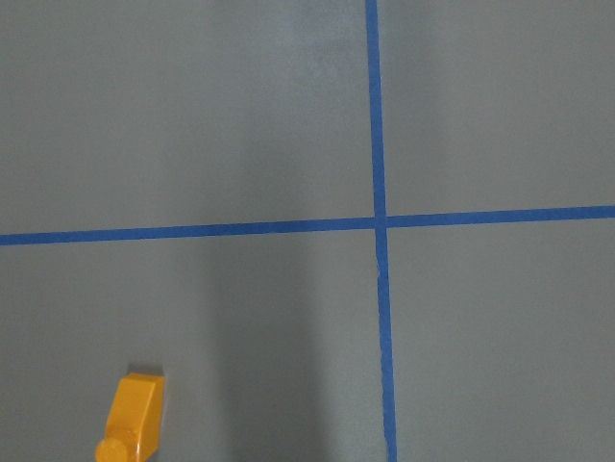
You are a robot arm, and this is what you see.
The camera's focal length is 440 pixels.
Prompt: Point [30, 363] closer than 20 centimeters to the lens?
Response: no

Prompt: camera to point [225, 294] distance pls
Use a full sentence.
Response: Along the camera's viewing axis, point [225, 294] is 39.2 centimeters out.

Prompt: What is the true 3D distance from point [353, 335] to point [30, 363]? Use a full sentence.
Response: distance from point [353, 335] to point [30, 363] is roughly 29.5 centimeters

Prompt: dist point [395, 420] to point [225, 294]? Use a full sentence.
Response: The Euclidean distance from point [395, 420] to point [225, 294] measures 18.1 centimeters.

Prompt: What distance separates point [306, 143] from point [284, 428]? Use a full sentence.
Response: The direct distance between point [306, 143] and point [284, 428] works out to 24.8 centimeters.

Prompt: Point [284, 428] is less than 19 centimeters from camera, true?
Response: no

